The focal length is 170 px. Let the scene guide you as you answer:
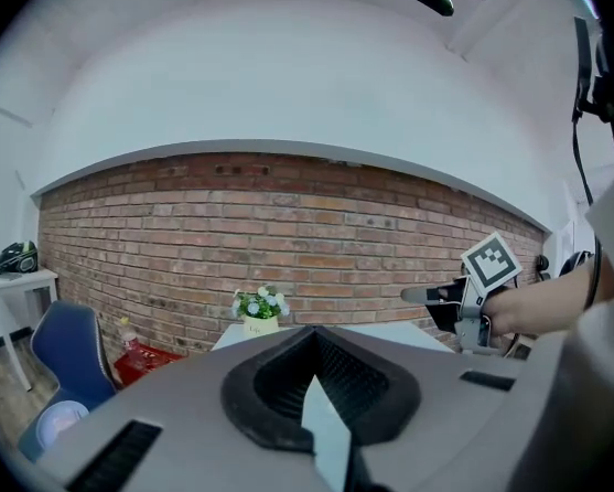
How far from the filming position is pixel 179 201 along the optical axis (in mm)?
588

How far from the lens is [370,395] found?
0.182 ft

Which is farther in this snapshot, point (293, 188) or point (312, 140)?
point (293, 188)

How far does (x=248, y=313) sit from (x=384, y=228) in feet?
2.029

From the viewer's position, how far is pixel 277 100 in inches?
18.70

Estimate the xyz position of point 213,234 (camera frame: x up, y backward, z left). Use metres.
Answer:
(0.046, -0.604, 0.367)

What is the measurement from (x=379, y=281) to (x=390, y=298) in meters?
0.100

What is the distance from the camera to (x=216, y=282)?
1.993ft

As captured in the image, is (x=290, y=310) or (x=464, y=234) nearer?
(x=290, y=310)

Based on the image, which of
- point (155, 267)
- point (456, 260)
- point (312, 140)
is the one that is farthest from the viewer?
point (456, 260)

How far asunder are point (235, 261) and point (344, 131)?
0.618m

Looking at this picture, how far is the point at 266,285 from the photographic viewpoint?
0.624 meters

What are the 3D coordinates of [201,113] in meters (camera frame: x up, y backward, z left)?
(0.487, -0.453, 0.389)

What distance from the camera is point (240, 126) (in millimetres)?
469

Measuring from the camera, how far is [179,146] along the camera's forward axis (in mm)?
471

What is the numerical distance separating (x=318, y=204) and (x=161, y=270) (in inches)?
28.57

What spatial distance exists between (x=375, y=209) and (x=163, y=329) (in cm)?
109.5

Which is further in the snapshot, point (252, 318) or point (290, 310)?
point (290, 310)

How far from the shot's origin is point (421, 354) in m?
0.061

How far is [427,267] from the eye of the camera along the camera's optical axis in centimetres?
68.6

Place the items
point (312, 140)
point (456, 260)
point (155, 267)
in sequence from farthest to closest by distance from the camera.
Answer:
point (456, 260)
point (155, 267)
point (312, 140)

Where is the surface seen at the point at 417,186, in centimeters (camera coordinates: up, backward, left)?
(27.8, -67.2, -51.7)

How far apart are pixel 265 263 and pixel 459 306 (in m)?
0.583
